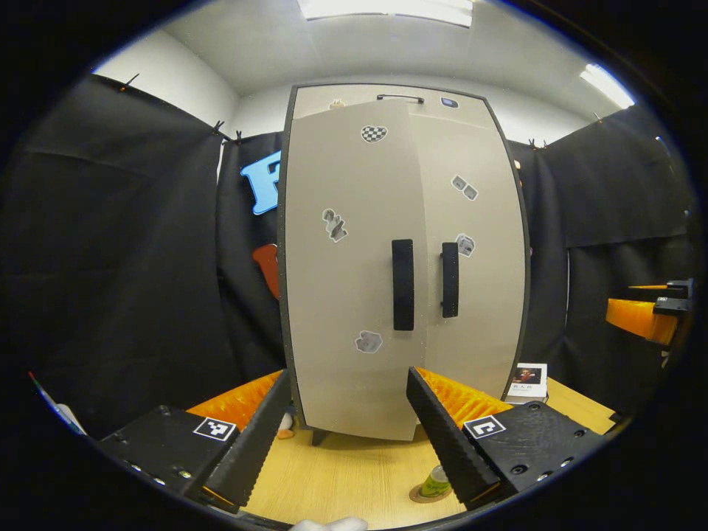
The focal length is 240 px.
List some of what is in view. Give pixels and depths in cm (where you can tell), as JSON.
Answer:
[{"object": "small green bottle", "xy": [436, 483]}, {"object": "beige cabinet", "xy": [394, 258], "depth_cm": 34.5}]

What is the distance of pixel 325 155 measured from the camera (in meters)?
0.39

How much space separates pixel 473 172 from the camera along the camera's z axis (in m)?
0.38

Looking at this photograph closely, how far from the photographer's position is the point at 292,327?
431mm

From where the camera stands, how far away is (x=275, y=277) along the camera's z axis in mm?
1015

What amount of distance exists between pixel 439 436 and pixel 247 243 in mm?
1077

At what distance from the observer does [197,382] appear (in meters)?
0.70

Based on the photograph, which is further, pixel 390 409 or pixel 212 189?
pixel 212 189

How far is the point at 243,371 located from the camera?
1.05 meters

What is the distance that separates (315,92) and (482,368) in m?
0.80

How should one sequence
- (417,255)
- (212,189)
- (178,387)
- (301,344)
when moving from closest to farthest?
(417,255) < (301,344) < (178,387) < (212,189)

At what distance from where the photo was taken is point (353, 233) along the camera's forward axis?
37.8 centimetres

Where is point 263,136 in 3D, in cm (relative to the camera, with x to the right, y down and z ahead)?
(-44.1, -71.7, 94.7)

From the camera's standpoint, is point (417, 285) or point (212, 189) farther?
point (212, 189)

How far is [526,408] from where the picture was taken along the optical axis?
6.1cm

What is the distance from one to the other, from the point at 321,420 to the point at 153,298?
2.208 feet

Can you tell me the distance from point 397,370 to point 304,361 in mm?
184

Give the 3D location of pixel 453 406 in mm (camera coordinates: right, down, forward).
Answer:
(48, 77, 89)
